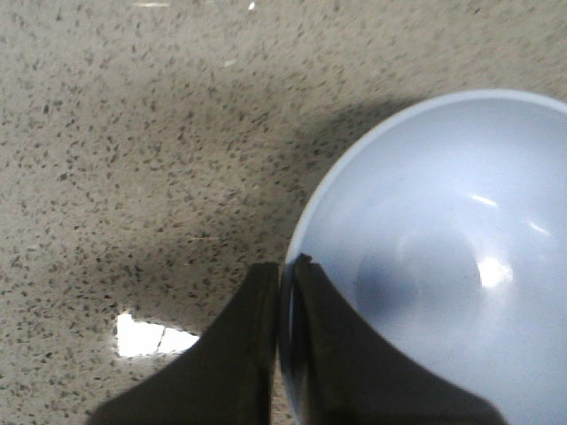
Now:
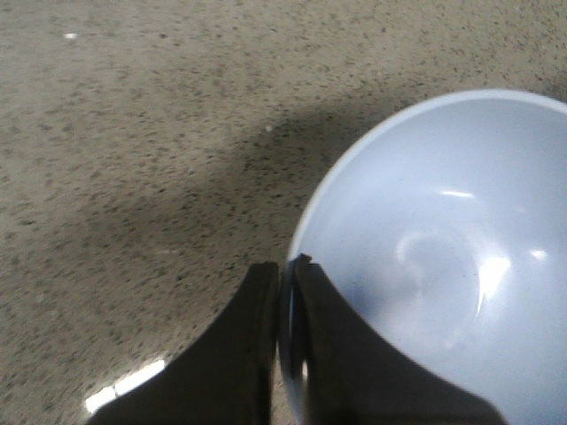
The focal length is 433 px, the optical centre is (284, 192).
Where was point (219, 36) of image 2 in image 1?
out of view
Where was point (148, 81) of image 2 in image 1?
out of view
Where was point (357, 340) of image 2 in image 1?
on the gripper
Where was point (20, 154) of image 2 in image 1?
out of view
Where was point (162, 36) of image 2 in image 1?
out of view
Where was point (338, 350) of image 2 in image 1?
on the gripper
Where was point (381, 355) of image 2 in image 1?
on the gripper
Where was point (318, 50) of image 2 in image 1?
out of view
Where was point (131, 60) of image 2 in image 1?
out of view
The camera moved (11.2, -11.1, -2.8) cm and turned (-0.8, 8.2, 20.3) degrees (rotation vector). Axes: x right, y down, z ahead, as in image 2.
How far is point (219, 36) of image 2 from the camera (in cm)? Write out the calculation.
In image 1: out of view, so can't triangulate
Estimated depth: about 25.2 cm
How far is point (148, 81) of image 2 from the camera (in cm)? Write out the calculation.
In image 1: out of view, so can't triangulate
Estimated depth: about 24.1 cm
